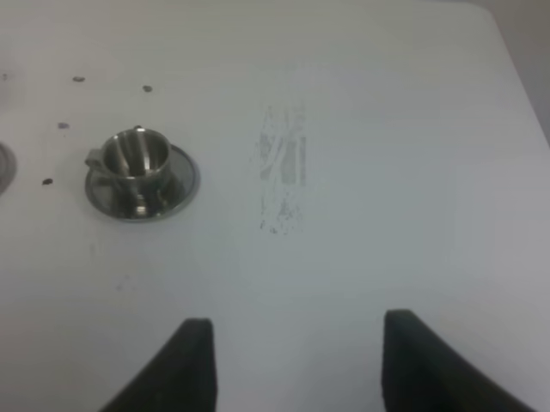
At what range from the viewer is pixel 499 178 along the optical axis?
0.511 meters

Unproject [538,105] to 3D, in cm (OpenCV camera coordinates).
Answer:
(28.9, -11.3, 58.5)

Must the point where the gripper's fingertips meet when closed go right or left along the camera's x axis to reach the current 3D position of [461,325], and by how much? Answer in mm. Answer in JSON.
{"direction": "right", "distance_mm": 141}

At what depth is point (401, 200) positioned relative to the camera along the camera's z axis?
486mm

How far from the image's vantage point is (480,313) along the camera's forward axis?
1.366 ft

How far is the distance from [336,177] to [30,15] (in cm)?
42.5

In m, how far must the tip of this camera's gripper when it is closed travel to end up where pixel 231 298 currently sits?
0.299

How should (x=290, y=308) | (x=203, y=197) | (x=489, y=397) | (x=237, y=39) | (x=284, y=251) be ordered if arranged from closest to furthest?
1. (x=489, y=397)
2. (x=290, y=308)
3. (x=284, y=251)
4. (x=203, y=197)
5. (x=237, y=39)

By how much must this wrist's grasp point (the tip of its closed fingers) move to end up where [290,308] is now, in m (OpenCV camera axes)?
(0.008, 0.050, 0.291)

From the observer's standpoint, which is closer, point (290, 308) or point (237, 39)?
point (290, 308)

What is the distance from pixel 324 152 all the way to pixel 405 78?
0.514 ft

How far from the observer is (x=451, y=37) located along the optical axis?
0.656m

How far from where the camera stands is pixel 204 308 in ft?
1.333

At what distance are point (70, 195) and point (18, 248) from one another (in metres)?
0.064

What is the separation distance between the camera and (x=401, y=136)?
21.21 inches

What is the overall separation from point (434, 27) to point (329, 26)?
134 millimetres

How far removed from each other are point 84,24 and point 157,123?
0.195 m

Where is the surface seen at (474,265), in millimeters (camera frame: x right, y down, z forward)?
(168, 50, 447)

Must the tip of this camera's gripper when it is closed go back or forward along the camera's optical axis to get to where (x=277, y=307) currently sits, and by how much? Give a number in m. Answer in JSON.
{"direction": "forward", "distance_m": 0.290}

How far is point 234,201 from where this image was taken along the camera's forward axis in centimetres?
47.4

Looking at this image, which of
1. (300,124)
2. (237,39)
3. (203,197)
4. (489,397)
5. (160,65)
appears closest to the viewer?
(489,397)

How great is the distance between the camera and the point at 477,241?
462 mm

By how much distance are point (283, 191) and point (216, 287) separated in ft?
0.378

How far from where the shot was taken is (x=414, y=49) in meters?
0.635

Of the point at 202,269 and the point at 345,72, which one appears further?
the point at 345,72

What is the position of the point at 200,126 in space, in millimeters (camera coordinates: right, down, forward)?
(-77, -82, 531)

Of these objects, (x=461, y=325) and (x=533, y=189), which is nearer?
(x=461, y=325)
